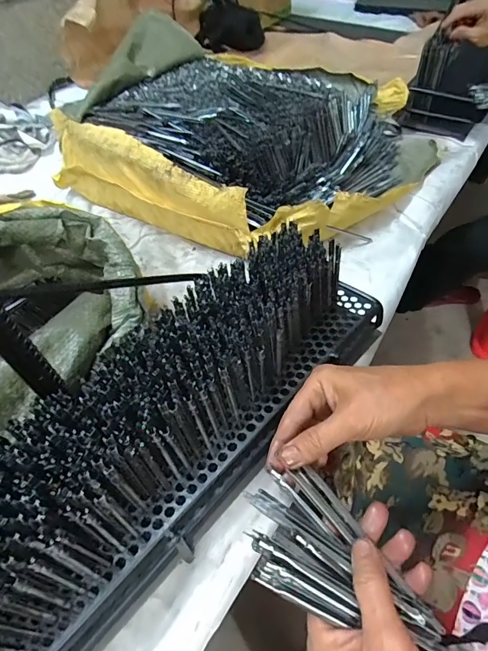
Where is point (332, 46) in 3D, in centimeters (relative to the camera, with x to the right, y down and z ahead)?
(25.6, -80.0, 112.5)

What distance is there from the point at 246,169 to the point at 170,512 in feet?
1.485

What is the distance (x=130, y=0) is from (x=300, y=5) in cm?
67.2

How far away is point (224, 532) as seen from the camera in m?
0.377

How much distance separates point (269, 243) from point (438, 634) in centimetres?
34.1

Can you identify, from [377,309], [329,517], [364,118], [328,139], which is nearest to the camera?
[329,517]

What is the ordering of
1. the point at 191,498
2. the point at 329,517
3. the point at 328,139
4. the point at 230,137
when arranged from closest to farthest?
the point at 329,517 → the point at 191,498 → the point at 230,137 → the point at 328,139

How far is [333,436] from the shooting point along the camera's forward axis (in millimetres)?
280

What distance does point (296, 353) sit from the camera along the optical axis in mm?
405

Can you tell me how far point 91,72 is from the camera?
1.175m

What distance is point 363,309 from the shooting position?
0.434 meters

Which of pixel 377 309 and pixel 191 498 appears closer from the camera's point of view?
pixel 191 498

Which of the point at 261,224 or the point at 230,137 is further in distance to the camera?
the point at 230,137

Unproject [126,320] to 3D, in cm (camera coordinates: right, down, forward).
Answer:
(-13.1, -0.5, 45.3)

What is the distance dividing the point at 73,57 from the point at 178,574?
4.247 ft

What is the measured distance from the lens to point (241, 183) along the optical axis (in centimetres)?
57.2

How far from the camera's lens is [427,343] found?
123.5cm

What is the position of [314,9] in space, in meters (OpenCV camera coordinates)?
(0.256, -1.133, 1.409)

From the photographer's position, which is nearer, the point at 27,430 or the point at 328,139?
the point at 27,430

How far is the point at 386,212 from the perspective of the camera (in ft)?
2.097

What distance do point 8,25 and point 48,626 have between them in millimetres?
1261

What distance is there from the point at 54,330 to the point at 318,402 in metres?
0.284

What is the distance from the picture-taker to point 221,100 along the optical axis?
73.1cm
